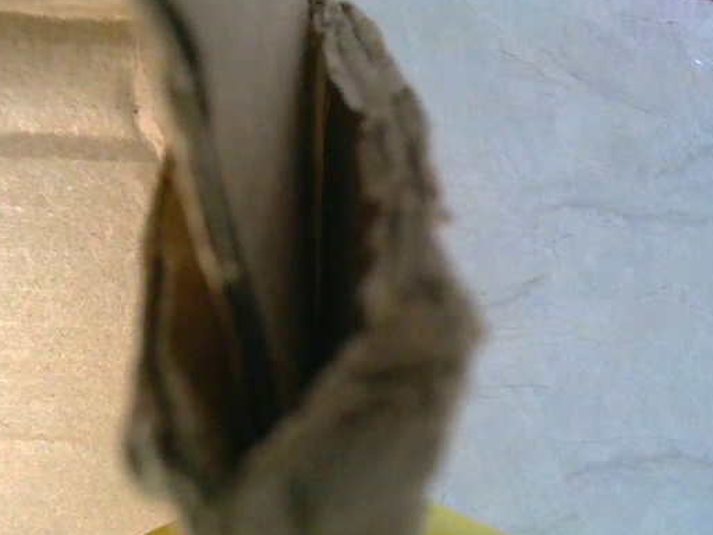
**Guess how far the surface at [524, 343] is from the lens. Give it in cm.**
35 centimeters

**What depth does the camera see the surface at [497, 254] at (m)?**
0.36 meters

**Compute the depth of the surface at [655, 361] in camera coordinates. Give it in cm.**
38 centimeters

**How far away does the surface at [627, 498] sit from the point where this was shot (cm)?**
35 centimeters

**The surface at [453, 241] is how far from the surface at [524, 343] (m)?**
0.08 meters

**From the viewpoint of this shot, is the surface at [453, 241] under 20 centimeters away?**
no

